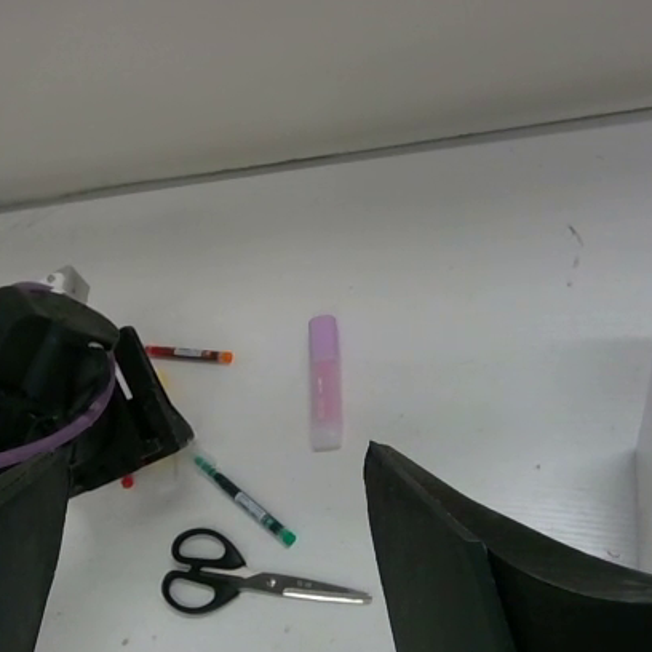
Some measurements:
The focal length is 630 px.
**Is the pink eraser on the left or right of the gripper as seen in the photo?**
The answer is right.

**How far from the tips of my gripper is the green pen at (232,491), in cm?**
Distance is 35.8 cm.

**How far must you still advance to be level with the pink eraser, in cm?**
27.2 cm forward.

